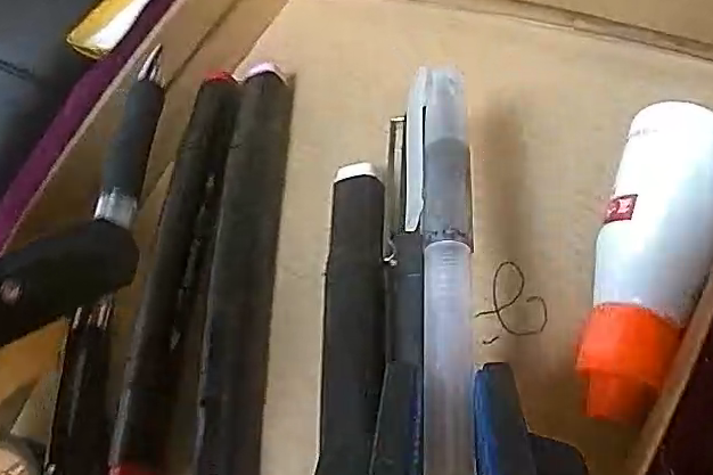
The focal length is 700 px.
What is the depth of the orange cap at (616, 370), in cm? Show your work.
True size ≈ 2.5 cm
Edges: (597, 418), (643, 306)
Apparent size = √((643 - 597)² + (418 - 306)²) = 121 px
Distance from the camera = focal length × true size / apparent size = 700 × 2.5 / 121 = 14.5 cm
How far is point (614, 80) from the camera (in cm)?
19.0
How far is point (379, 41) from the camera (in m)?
0.237
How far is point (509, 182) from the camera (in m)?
0.187
